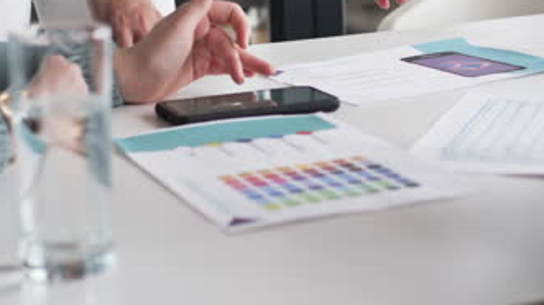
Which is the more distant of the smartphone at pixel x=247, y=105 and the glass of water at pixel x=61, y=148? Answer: The smartphone
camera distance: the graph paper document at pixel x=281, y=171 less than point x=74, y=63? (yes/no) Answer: No
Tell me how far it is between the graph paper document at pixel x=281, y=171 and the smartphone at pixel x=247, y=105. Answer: 20.4 centimeters
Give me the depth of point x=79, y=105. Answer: 104.2 centimeters
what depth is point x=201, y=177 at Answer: 120.7 centimeters
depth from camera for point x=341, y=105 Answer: 143.1 centimeters
